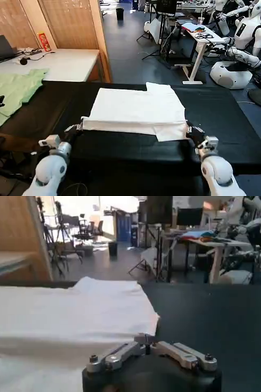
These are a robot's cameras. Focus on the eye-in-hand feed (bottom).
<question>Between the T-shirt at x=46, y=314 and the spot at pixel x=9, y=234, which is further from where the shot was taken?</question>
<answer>spot at pixel x=9, y=234</answer>
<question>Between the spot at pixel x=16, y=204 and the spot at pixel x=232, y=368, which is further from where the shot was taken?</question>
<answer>spot at pixel x=16, y=204</answer>
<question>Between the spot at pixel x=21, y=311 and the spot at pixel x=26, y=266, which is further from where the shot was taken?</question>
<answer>spot at pixel x=26, y=266</answer>
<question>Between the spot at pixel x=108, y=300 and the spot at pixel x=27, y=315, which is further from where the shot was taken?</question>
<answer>spot at pixel x=108, y=300</answer>
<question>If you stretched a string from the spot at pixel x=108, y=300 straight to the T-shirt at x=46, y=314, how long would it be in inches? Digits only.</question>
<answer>5.7</answer>
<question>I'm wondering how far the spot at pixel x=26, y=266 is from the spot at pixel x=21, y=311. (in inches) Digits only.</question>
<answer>36.5</answer>
